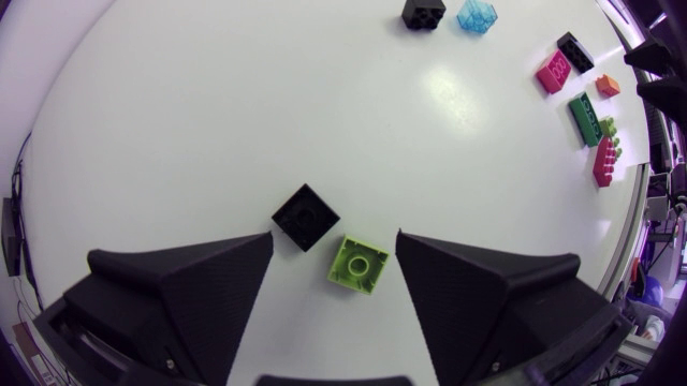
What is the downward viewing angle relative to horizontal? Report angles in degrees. 87°.
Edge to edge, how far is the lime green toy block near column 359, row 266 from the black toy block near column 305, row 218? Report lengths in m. 0.014 m.
